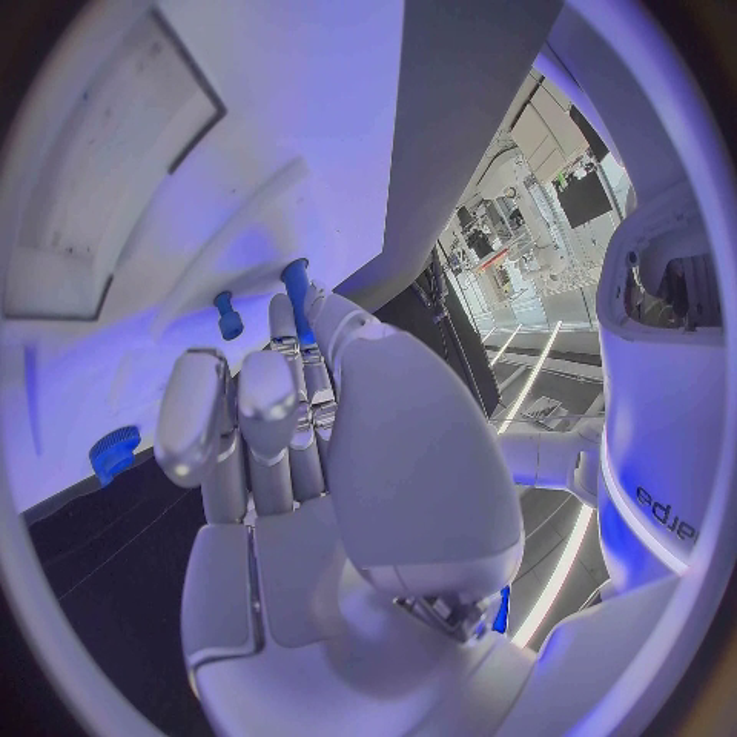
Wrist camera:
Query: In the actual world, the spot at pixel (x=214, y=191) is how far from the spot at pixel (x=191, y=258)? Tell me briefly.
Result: Looks like 2.8 cm.
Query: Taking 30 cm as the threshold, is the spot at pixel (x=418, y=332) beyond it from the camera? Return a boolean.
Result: True
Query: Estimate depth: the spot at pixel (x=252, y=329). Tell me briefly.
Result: Depth: 17.0 cm.
